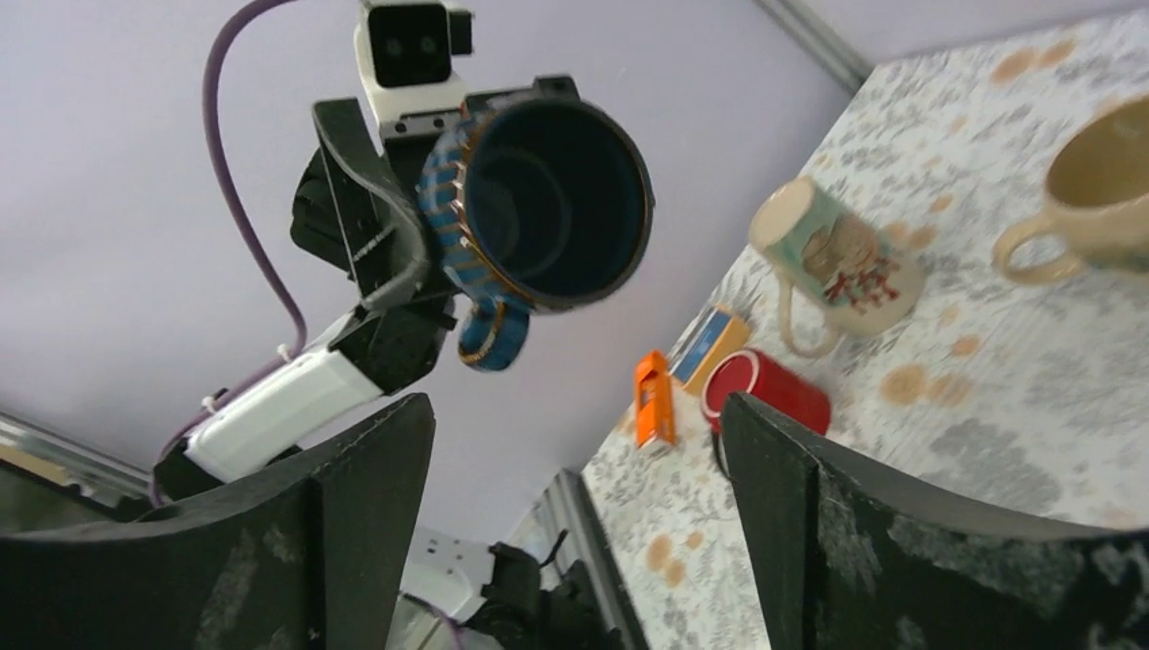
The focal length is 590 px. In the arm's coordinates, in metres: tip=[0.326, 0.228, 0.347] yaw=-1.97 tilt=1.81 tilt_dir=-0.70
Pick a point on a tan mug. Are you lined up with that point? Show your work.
Tan mug: pixel (1095, 213)
Spot straight below the gripper: below the image
Error right in the image ~ 0.173 m
Error up in the image ~ 0.194 m
Image right, in the arm's axes = (cos(yaw), sin(yaw)) = (cos(-1.97), sin(-1.97)) = (-0.389, -0.921)
Image up, in the arm's axes = (-sin(yaw), cos(yaw)) = (0.921, -0.389)
Move = error right * image right + error up * image up = 0.173 * (-0.389, -0.921) + 0.194 * (0.921, -0.389) = (0.111, -0.235) m
Goal = tip + move = (0.326, 0.228) + (0.111, -0.235) = (0.437, -0.007) m
Distance to move = sqrt(0.111**2 + (-0.235)**2) = 0.260 m
Lined up (within 0.02 m)? 0.260 >= 0.02, so no
